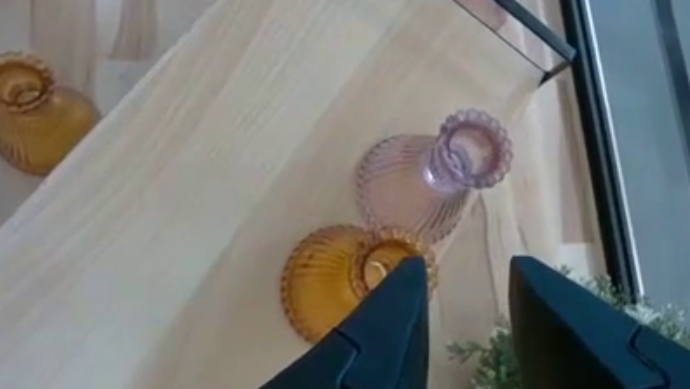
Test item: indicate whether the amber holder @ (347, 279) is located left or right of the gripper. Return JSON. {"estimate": "left"}
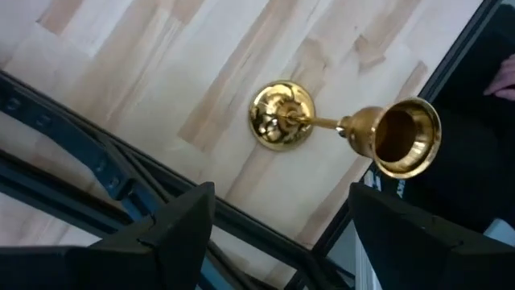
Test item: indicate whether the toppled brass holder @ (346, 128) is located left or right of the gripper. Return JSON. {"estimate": "right"}
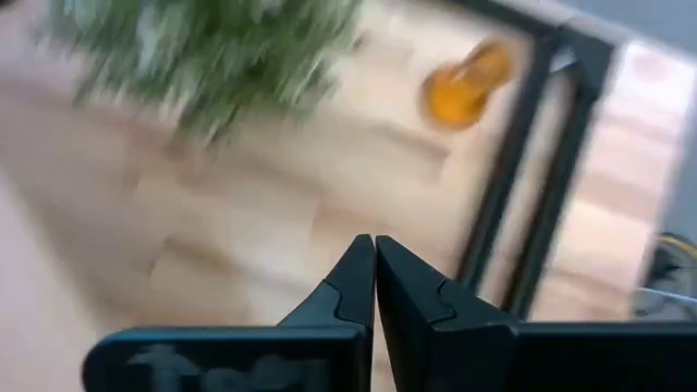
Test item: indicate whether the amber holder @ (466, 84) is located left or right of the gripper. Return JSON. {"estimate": "right"}
